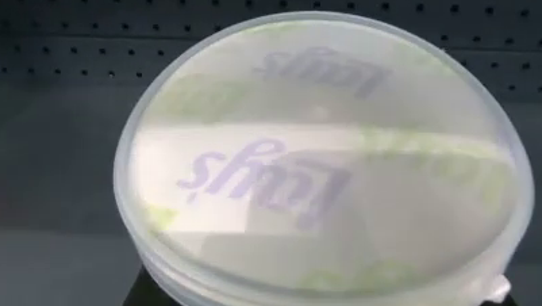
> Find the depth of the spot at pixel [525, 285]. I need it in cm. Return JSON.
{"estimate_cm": 28.5}
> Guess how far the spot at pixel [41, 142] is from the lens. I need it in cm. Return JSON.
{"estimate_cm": 36.2}
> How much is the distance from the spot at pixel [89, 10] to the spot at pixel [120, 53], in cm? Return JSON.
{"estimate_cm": 4.3}
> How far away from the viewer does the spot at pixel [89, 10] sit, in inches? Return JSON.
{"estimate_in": 14.0}
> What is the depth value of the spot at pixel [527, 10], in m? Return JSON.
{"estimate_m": 0.329}
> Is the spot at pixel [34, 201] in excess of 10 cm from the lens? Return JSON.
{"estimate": true}
